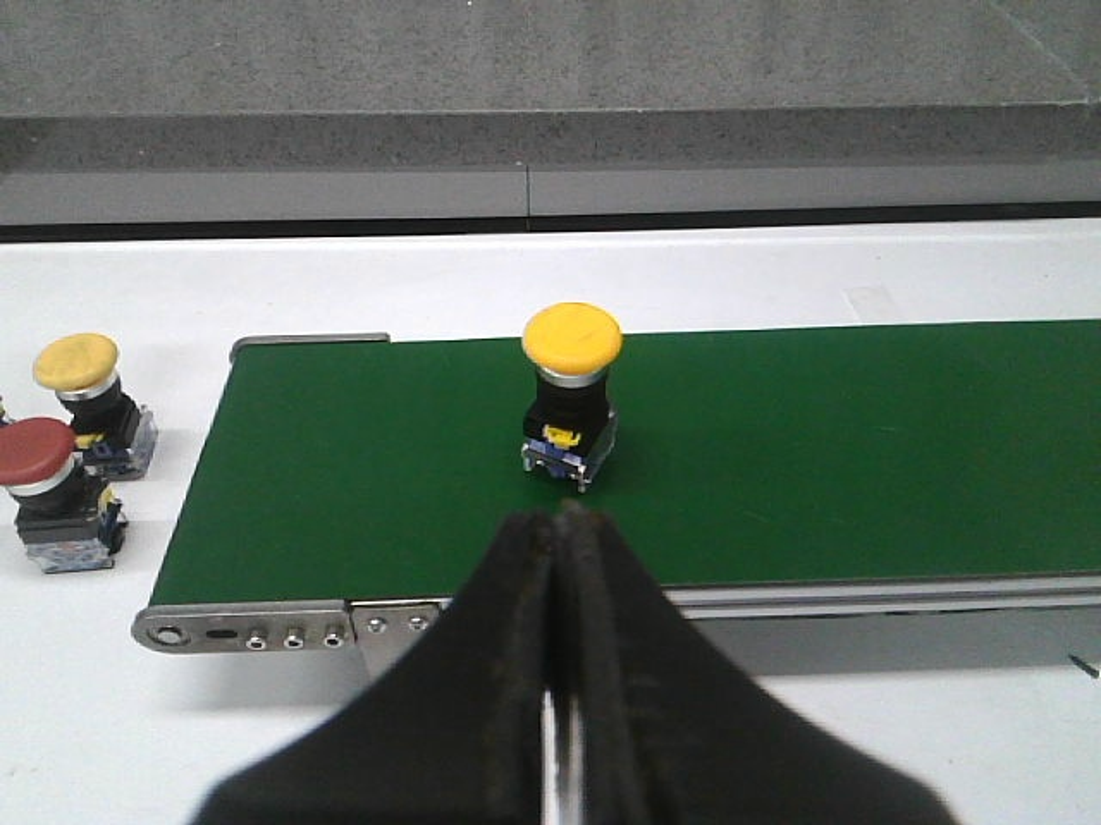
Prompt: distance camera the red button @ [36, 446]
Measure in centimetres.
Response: That's 36.8 cm.

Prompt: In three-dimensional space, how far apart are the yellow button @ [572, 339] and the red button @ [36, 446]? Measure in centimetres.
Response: Approximately 23.9 cm.

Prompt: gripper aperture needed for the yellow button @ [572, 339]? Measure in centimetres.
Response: Looks like 3.7 cm.

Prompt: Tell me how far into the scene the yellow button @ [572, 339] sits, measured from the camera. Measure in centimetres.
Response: I'd say 31.9 cm.

